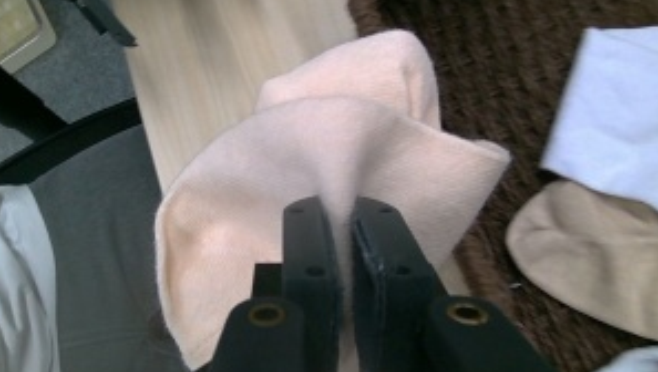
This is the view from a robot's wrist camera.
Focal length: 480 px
### What is the distance between the surface at 1,308 and the surface at 222,29, measured point to point?
26.9 centimeters

### What depth does the camera see the surface at 151,94 at?
34.9 centimeters

### Where along the depth axis is the surface at 459,54, counting from the camera?
29.6 centimeters

